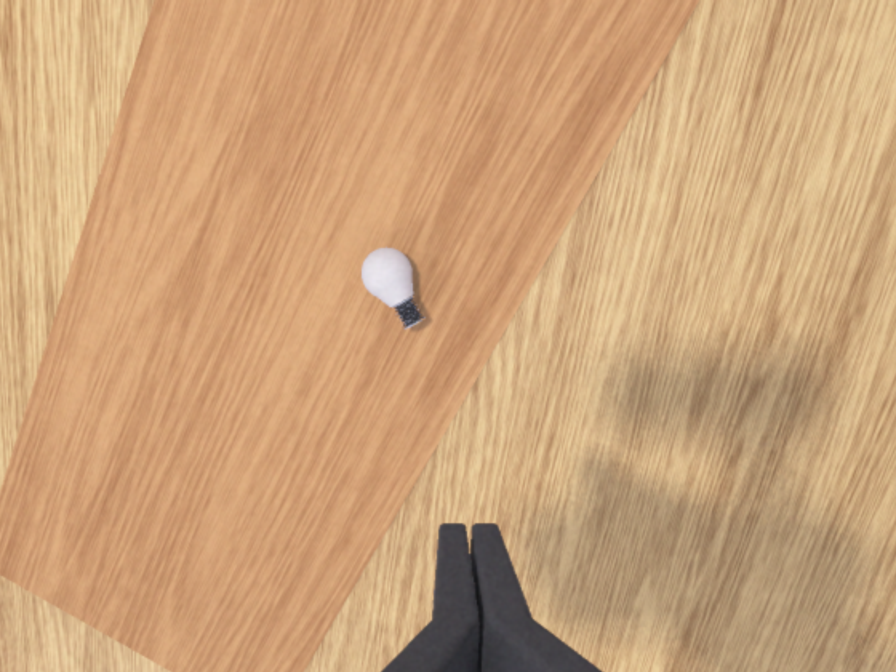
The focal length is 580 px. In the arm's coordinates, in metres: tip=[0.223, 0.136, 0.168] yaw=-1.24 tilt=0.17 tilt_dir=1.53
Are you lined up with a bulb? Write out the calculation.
Bulb: pixel (392, 284)
Spot straight below the gripper: (497, 345)
Error right in the picture ≈ -0.052 m
Error up in the picture ≈ 0.035 m
Picture right, in the arm's axes = (cos(yaw), sin(yaw)) = (cos(-1.24), sin(-1.24)) = (0.325, -0.946)
Picture up, in the arm's axes = (-sin(yaw), cos(yaw)) = (0.946, 0.325)
Move = error right * picture right + error up * picture up = -0.052 * (0.325, -0.946) + 0.035 * (0.946, 0.325) = (0.016, 0.061) m
Goal = tip + move = (0.223, 0.136) + (0.016, 0.061) = (0.239, 0.197) m
Length of the move = sqrt(0.016^2 + 0.061^2) = 0.063 m
Lined up (within 0.02 m)? 0.063 >= 0.02, so no
